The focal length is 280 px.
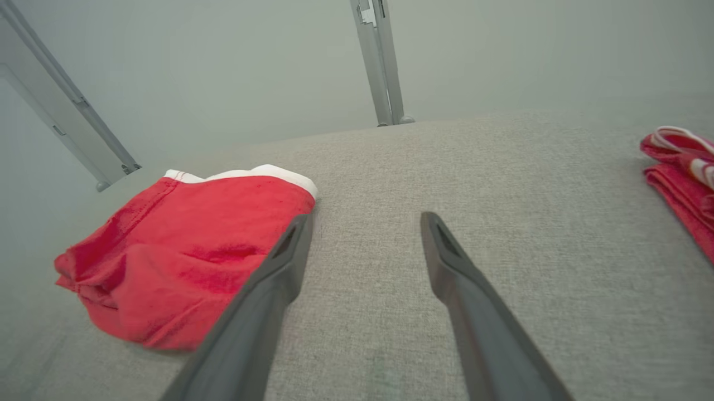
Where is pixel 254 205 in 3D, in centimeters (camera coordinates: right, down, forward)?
(-8.4, 0.6, 22.3)

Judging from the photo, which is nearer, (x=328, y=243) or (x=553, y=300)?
(x=553, y=300)

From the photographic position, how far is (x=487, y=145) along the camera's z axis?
0.286 meters

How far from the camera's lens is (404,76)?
661mm

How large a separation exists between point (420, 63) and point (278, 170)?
52.5cm

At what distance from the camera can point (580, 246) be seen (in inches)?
6.77

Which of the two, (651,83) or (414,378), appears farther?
(651,83)

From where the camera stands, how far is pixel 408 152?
1.026 feet

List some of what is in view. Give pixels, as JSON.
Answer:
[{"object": "folded garment", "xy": [681, 172]}]

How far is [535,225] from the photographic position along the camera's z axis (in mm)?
192

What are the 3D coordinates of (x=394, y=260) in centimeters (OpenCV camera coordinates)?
(2.6, 4.5, 19.8)

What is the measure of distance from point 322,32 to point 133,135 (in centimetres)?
83.0

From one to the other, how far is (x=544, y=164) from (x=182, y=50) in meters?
0.880

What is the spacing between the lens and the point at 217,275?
172mm

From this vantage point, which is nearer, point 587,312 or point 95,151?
point 587,312

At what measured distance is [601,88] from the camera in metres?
0.573

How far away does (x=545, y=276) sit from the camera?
0.164m

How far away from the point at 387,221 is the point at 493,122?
205 mm
